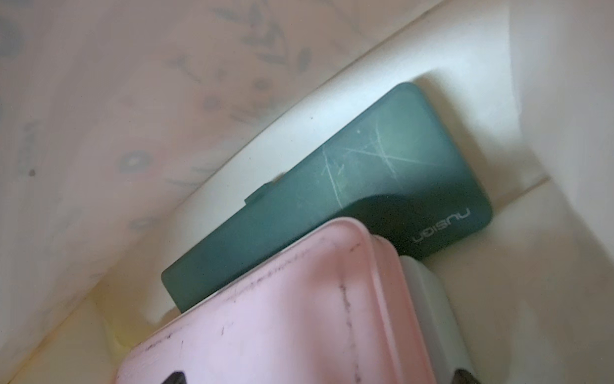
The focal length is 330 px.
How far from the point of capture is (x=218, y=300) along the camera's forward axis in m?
0.154

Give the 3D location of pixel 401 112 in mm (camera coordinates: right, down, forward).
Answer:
(41, -32, 145)

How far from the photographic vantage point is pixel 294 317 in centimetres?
12.3

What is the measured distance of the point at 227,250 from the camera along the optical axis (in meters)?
0.189

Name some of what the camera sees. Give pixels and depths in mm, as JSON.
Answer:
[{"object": "dark green flat case", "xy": [337, 185], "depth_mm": 158}, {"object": "pink rounded hard-shell pencil case", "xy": [286, 319], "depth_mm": 125}]

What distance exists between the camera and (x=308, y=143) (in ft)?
0.570

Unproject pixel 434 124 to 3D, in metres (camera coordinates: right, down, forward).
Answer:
(0.054, -0.026, 0.140)

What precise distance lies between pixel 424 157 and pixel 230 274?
11.9 centimetres

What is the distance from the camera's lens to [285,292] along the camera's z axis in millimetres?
128

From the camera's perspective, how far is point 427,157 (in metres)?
0.141

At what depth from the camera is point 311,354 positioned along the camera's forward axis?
114 mm

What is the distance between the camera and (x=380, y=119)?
0.149 m

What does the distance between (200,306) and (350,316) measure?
8.4cm
